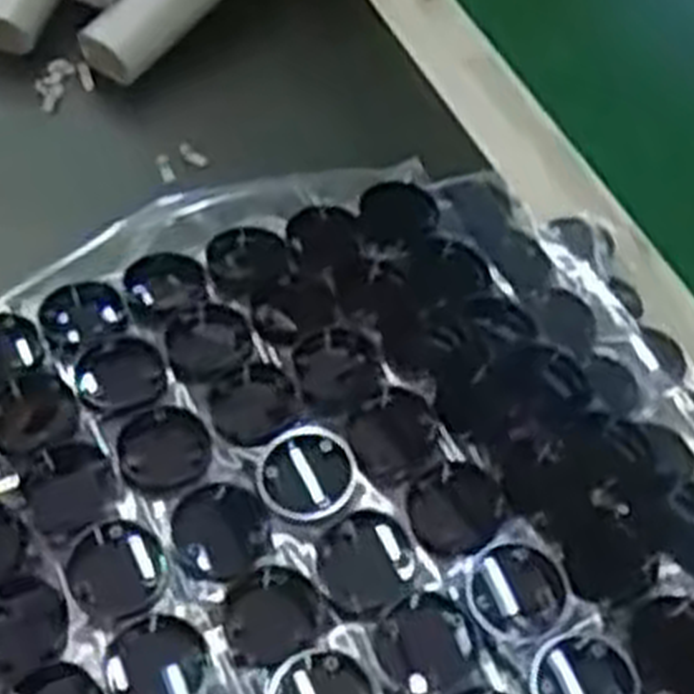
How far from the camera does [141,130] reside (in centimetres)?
59.7

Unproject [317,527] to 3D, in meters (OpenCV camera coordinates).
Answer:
(-0.009, 0.055, 0.391)

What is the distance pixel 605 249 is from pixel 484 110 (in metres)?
0.12

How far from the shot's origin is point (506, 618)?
0.38 m

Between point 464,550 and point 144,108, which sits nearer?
point 464,550

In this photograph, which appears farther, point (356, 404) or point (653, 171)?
point (653, 171)

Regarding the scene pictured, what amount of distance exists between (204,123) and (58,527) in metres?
0.28

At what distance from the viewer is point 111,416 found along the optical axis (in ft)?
1.34

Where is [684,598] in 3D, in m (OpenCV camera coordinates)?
(0.101, 0.075, 0.386)

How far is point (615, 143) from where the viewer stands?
95.3 centimetres

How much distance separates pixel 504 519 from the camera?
39.2cm

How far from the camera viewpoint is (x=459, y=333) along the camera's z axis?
44.5 cm

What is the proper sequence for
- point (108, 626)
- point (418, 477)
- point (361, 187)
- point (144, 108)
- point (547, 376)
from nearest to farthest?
point (108, 626) → point (418, 477) → point (547, 376) → point (361, 187) → point (144, 108)

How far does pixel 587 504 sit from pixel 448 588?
0.188 ft

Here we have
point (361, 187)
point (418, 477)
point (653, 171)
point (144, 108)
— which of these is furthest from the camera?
point (653, 171)

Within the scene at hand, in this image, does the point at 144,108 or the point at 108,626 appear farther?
the point at 144,108

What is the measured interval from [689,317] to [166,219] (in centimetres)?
20.8

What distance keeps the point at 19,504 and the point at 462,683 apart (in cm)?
14.7

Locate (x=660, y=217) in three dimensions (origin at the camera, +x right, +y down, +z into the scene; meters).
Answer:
(0.248, -0.103, 1.025)

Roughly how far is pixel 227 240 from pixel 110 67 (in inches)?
5.84

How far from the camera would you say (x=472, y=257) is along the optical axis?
479 millimetres

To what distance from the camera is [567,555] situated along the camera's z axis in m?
0.39

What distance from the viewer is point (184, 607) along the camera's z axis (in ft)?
1.22
